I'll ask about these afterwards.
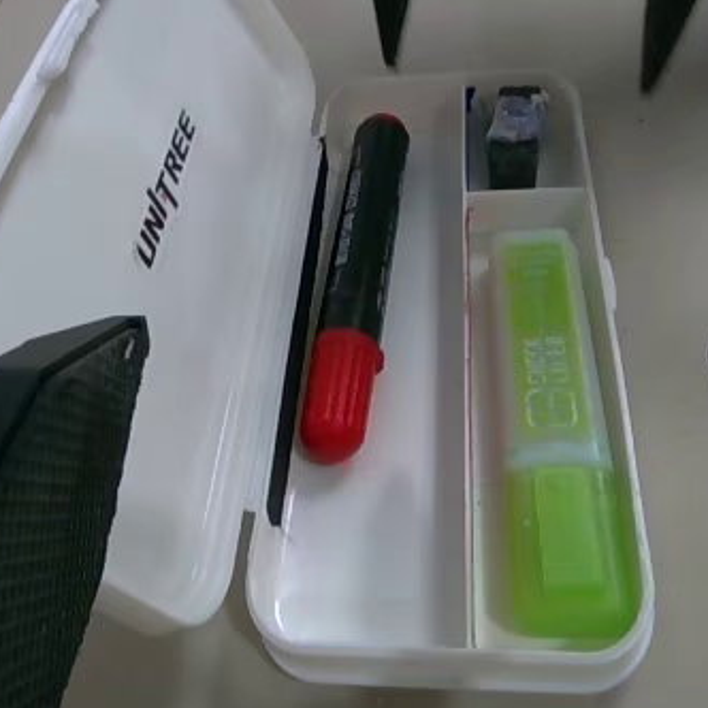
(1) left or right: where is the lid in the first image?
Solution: left
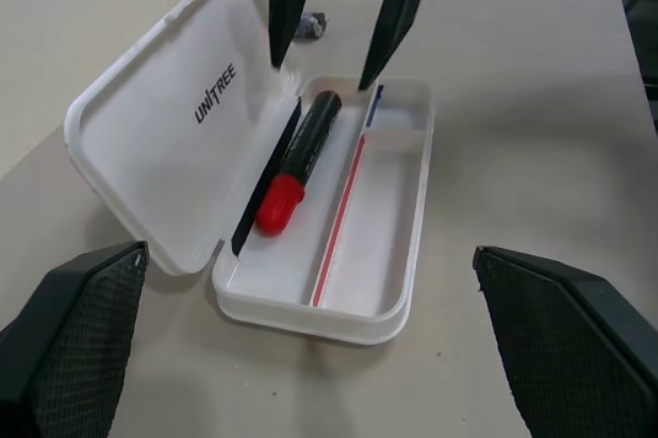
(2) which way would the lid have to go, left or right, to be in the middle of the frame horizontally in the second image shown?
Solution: right
